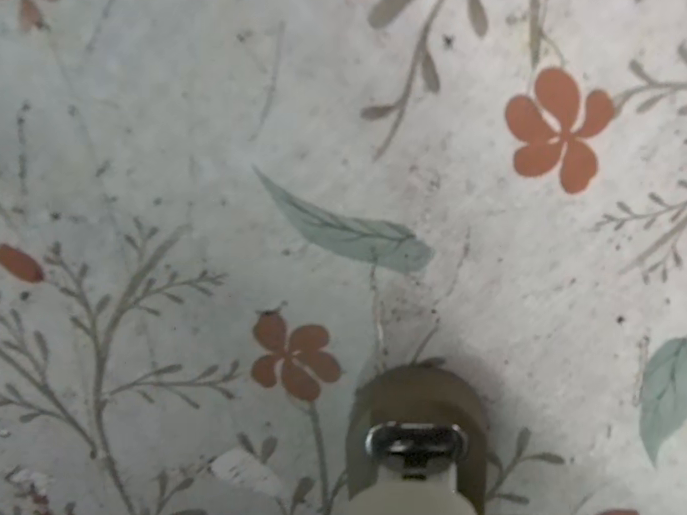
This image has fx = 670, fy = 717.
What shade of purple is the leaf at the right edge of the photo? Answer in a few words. It's not purple, it's green
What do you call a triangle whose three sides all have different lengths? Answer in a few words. A scalene triangle
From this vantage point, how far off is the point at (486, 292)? From the viewpoint of this photo, the point at (486, 292) is 4.8 inches away.
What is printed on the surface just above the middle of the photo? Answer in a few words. A long, pointed leaf
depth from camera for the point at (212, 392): The z-distance from the camera to the point at (212, 392) is 5.6 inches.
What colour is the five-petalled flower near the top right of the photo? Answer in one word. Orange
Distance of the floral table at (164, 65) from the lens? Measured from the camera, the floral table at (164, 65) is 4.4 inches away.
